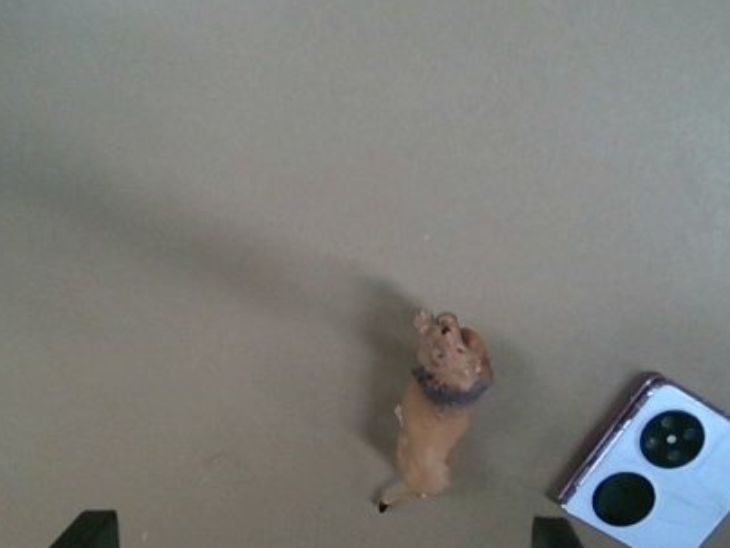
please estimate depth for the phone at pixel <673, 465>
350 millimetres
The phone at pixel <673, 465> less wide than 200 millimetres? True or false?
true
